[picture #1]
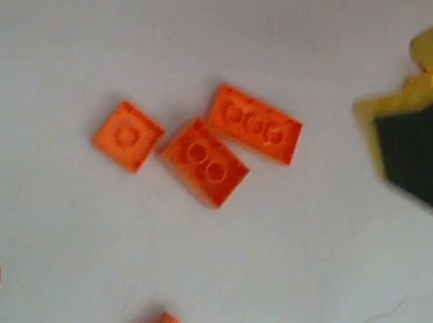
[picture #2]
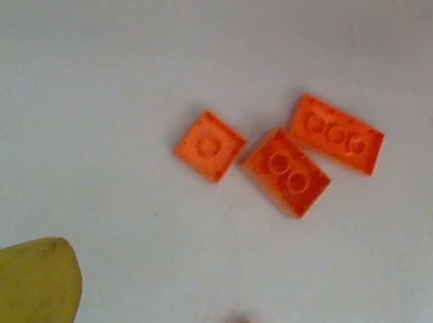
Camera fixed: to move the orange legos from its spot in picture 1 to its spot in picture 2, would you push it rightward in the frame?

yes

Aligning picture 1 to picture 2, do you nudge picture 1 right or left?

right

